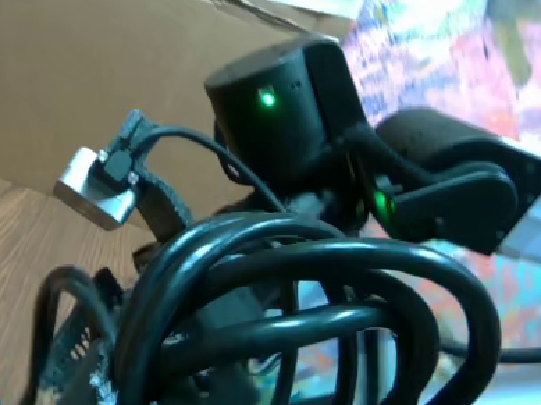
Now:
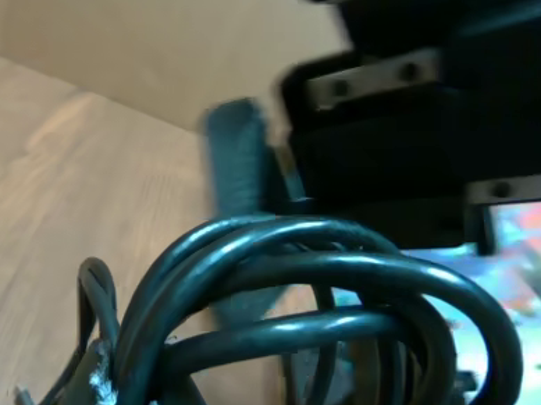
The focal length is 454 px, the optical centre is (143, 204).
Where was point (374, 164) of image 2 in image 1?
moved
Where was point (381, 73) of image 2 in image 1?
moved
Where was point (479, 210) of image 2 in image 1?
moved
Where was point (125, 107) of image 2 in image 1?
[59, 201]
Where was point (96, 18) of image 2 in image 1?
[30, 122]
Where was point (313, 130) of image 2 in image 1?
moved
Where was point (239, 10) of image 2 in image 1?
[160, 114]
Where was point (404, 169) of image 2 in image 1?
moved
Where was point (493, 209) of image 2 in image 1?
moved
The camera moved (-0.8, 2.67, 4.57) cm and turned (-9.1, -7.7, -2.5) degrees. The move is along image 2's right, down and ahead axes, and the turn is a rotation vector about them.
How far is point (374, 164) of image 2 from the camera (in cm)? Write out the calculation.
Match in image 1: it moved, so can't triangulate
Estimated depth ~ 14.9 cm
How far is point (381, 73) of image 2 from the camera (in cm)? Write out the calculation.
Match in image 1: it moved, so can't triangulate
Estimated depth ~ 13.8 cm
